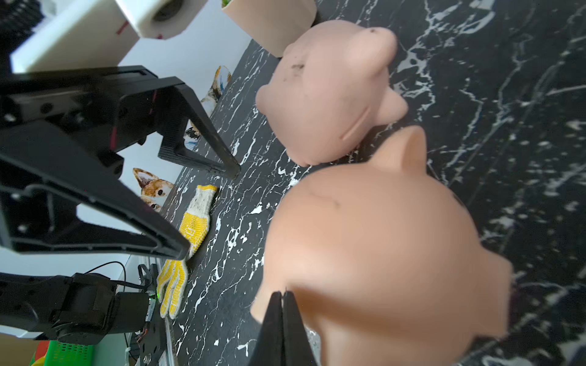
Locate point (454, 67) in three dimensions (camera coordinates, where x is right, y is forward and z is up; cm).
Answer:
(14.8, 17.8, 9.6)

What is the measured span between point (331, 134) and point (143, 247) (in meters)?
0.14

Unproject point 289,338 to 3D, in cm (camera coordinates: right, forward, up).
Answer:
(0.2, 6.5, -4.5)

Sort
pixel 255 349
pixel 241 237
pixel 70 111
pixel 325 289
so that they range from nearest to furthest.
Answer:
pixel 255 349
pixel 325 289
pixel 70 111
pixel 241 237

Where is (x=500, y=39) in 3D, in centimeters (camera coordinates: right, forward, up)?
(17.1, 16.2, 10.8)

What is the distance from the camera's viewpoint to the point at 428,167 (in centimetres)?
16.4

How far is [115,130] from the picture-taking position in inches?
5.00

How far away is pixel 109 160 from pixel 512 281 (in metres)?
0.25

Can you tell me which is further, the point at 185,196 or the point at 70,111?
the point at 185,196

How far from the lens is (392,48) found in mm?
140

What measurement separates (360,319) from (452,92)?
18.9 cm

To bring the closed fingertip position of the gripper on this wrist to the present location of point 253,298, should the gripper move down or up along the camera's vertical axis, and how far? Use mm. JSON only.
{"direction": "down", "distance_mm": 73}

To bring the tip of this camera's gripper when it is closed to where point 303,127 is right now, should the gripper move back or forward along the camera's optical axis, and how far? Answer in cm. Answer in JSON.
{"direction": "forward", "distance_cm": 7.6}

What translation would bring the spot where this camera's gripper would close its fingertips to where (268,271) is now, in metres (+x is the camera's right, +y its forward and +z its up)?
(-0.009, 0.004, 0.012)

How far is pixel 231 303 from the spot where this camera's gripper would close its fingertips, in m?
0.20

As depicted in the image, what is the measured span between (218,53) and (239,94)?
7.24 inches

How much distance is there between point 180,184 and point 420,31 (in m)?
0.56

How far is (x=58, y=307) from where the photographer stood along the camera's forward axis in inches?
11.60

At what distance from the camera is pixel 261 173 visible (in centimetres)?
31.6

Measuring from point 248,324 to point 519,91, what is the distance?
30.4 cm

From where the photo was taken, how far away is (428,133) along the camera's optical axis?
174mm

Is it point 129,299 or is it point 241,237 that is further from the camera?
point 129,299

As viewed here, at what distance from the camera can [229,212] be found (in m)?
0.34

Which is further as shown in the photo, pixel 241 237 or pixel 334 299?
pixel 241 237

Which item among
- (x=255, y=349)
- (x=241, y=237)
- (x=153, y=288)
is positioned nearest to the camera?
(x=255, y=349)

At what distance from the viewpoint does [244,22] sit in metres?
0.33

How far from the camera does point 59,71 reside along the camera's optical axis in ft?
0.32
